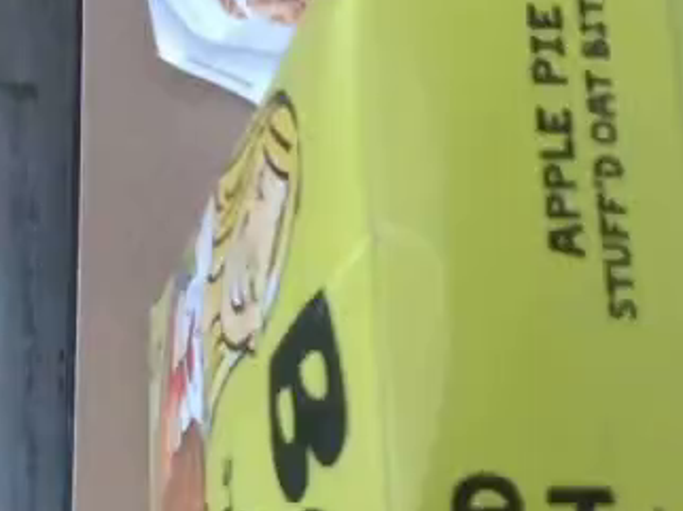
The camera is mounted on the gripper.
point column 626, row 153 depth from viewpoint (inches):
5.4
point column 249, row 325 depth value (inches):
6.7
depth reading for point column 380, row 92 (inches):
5.3
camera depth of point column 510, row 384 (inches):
4.9
